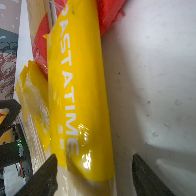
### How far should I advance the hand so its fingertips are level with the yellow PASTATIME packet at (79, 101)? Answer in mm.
Around 16 mm forward.

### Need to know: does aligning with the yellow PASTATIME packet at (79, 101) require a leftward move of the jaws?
Yes

